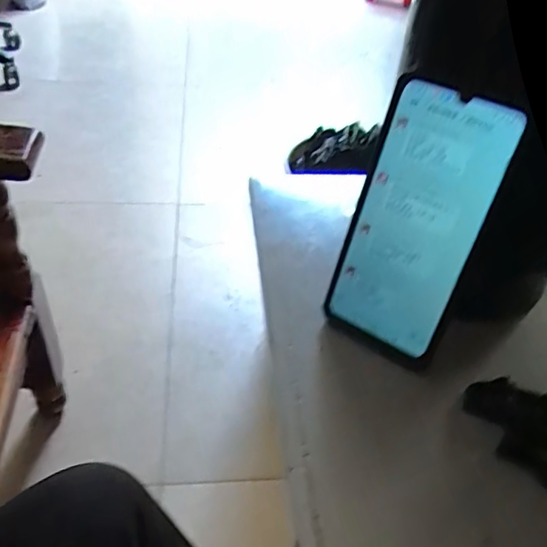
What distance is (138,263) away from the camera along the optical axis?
4.325ft

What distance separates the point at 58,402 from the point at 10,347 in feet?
0.93

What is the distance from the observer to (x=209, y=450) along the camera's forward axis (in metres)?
0.97

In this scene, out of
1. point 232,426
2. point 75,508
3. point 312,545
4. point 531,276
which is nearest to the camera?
point 312,545

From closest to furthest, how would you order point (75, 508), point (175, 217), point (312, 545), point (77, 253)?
1. point (312, 545)
2. point (75, 508)
3. point (77, 253)
4. point (175, 217)

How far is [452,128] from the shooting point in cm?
30.8

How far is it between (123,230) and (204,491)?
70.8 centimetres

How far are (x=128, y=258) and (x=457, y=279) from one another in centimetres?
108.2

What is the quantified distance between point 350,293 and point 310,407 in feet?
0.26

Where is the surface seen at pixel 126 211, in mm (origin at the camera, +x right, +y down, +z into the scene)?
(-370, -158, 1418)

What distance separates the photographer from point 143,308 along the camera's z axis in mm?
1222

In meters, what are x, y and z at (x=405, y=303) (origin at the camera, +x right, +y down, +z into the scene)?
(0.082, 0.019, 0.349)

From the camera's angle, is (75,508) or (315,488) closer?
(315,488)

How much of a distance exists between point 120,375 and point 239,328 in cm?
25.7

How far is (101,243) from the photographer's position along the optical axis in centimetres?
131.9

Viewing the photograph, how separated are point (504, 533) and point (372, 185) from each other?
203mm

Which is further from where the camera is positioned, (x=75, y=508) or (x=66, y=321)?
(x=66, y=321)

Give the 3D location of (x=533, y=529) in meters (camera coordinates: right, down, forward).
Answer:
(0.133, 0.132, 0.288)

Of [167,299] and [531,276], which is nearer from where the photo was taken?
[531,276]

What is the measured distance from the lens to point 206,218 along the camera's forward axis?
1421 millimetres

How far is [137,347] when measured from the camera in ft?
3.69

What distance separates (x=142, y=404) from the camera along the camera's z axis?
1049mm

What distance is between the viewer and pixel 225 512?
868 millimetres
